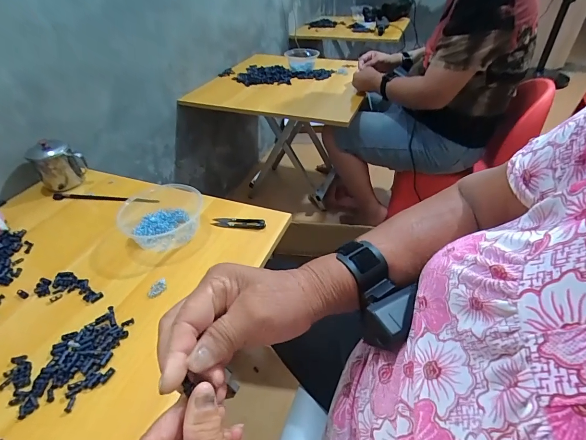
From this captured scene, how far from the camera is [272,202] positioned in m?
1.529

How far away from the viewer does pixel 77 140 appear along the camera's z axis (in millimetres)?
900

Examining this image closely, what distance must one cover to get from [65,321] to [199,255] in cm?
20.7

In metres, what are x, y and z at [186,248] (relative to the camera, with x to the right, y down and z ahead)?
(-0.187, 0.049, 0.574)

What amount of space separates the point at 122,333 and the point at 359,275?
0.351 m

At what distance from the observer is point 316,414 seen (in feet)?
1.542

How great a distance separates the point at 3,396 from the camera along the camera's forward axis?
15.33 inches

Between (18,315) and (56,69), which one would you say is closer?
(18,315)

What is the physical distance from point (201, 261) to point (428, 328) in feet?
1.360

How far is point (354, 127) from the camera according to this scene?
1.041m

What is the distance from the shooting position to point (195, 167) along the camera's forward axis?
1.253 meters

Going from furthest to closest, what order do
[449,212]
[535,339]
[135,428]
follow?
[135,428] > [449,212] > [535,339]

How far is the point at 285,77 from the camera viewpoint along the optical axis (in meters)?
1.215

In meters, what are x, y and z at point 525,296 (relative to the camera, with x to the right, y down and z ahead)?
(0.125, 0.041, 0.176)

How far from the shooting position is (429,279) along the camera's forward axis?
0.834 feet

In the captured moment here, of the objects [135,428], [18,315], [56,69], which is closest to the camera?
[135,428]

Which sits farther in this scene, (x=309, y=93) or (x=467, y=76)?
(x=309, y=93)

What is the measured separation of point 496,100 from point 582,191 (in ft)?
2.783

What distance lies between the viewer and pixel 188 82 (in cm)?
117.0

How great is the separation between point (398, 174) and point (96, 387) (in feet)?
3.251

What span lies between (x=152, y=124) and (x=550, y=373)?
3.693 ft

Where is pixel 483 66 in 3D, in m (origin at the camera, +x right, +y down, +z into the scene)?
(0.464, -0.375, 0.799)

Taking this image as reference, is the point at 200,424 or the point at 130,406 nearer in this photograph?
the point at 200,424
